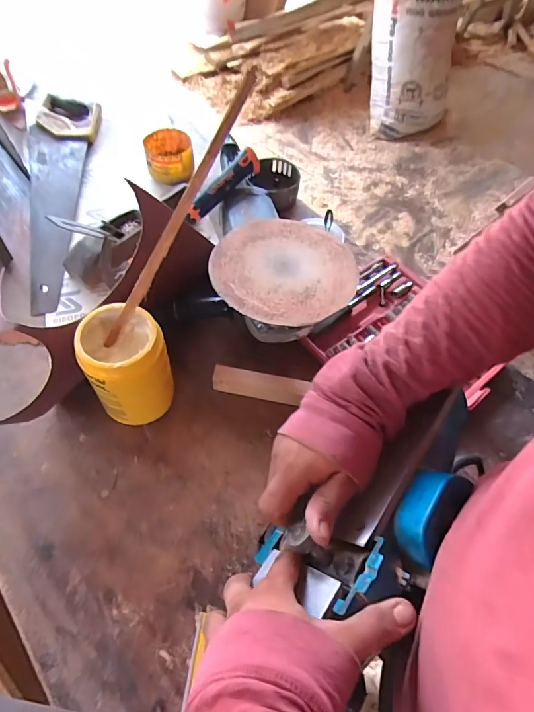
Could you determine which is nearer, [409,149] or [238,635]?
[238,635]

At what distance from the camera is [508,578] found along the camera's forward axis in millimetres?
245

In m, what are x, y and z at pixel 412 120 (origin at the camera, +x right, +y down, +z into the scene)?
(0.742, -1.205, 2.140)

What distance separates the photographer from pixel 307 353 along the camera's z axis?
59.5 cm

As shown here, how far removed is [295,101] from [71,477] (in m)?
2.408

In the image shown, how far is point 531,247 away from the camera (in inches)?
13.39

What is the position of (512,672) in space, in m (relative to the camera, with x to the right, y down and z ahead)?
(0.126, 0.162, 0.220)

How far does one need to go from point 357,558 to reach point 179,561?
21.8cm

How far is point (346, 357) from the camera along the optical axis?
16.12 inches

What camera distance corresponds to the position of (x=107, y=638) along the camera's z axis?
42.6cm

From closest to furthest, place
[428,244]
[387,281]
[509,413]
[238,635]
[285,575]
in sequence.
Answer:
[238,635]
[285,575]
[509,413]
[387,281]
[428,244]

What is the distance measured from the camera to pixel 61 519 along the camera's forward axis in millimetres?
479

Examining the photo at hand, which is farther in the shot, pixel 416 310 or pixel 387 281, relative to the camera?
pixel 387 281

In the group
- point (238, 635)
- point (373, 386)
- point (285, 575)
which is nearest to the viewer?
point (238, 635)

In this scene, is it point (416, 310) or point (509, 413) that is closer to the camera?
point (416, 310)

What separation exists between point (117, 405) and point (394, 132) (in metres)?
2.305

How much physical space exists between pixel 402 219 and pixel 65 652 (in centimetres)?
198.7

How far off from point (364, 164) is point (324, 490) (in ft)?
7.097

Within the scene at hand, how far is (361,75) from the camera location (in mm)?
2438

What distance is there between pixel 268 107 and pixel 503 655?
2.556 meters

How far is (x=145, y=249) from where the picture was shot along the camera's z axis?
1.579 feet

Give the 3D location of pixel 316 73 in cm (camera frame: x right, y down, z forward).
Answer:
(27.5, -158.2, 232.1)

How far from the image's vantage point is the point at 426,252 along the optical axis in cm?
186.2
